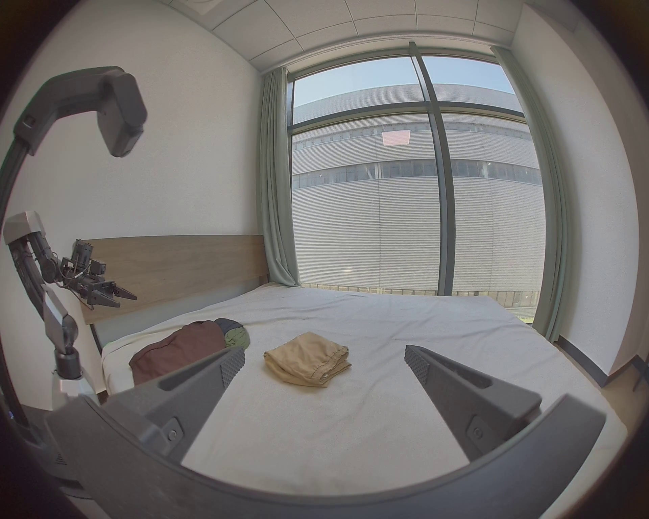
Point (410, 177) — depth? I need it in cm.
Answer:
about 132 centimetres
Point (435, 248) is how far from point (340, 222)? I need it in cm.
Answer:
about 86 centimetres
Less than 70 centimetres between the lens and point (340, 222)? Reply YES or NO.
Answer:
NO
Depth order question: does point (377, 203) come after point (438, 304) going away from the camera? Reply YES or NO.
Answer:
YES
